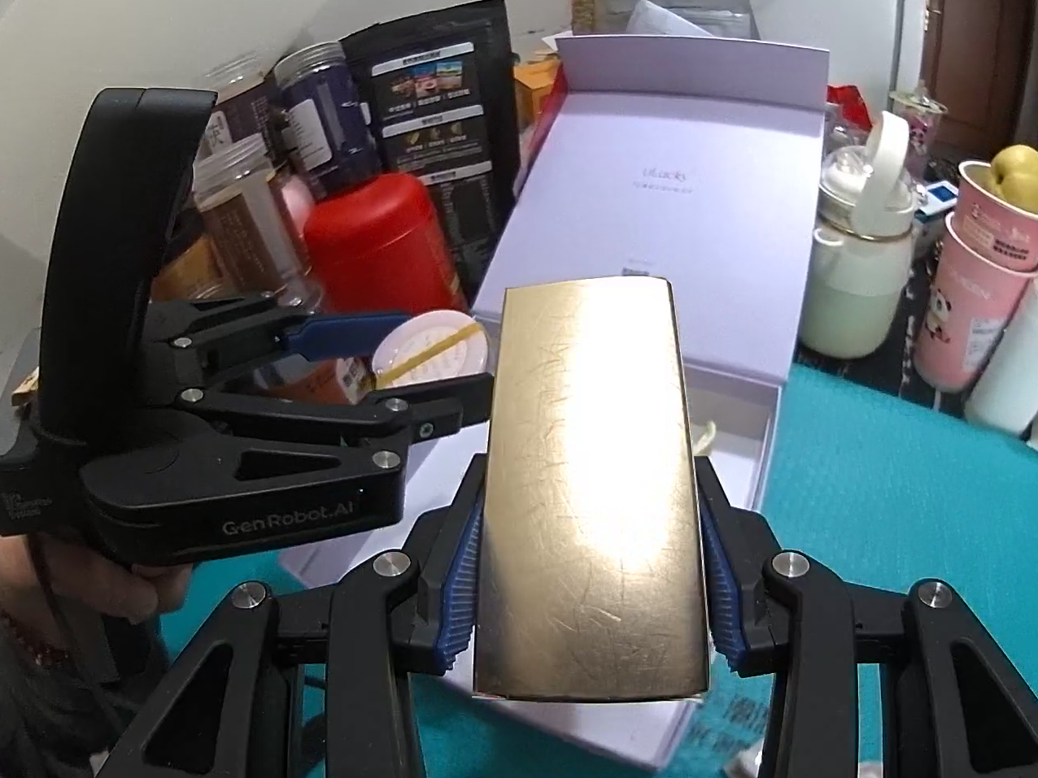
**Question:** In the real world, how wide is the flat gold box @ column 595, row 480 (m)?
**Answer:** The span of the flat gold box @ column 595, row 480 from edge to edge is 0.04 metres.

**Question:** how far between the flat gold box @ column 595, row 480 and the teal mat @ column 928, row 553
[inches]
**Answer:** The flat gold box @ column 595, row 480 and the teal mat @ column 928, row 553 sit about 11 inches from each other.

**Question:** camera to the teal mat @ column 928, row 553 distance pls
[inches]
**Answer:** The range from the camera to the teal mat @ column 928, row 553 is 9 inches.

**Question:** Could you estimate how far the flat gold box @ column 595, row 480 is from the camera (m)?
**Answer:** The flat gold box @ column 595, row 480 lies at roughly 0.10 metres from the camera.

